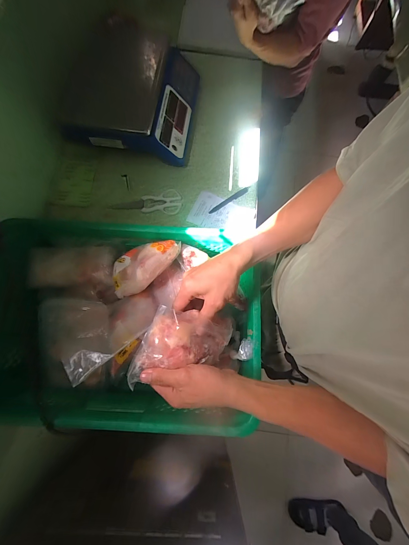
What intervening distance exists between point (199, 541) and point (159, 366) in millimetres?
494

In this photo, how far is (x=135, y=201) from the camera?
0.644 meters

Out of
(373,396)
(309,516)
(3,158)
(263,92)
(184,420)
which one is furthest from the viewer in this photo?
(309,516)

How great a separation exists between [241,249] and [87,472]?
2.796 ft

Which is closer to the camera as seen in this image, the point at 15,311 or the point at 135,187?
the point at 15,311

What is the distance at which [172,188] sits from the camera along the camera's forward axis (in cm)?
65.2

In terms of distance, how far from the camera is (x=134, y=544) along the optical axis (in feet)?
1.642

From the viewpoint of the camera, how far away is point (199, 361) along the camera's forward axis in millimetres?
356

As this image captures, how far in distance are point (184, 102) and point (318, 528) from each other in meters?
1.818

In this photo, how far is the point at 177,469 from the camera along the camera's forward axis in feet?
2.417

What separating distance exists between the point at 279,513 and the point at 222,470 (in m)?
0.813

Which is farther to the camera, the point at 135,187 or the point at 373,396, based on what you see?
the point at 135,187

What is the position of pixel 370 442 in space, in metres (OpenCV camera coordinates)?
(0.197, 0.201, 0.274)

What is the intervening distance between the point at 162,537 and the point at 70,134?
1.006m

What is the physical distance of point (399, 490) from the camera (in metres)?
0.244

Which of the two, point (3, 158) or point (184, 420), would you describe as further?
point (3, 158)

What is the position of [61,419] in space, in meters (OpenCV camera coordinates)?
(-0.234, 0.239, 0.376)

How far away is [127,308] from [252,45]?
767mm

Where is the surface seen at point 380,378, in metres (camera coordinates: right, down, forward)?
(0.170, 0.102, 0.223)

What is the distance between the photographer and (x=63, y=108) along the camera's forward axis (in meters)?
0.909

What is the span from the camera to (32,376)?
49.1 centimetres

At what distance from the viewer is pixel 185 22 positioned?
0.680 metres

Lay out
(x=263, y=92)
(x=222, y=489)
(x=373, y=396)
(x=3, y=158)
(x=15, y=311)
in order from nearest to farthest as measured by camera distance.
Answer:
(x=373, y=396) → (x=15, y=311) → (x=3, y=158) → (x=222, y=489) → (x=263, y=92)
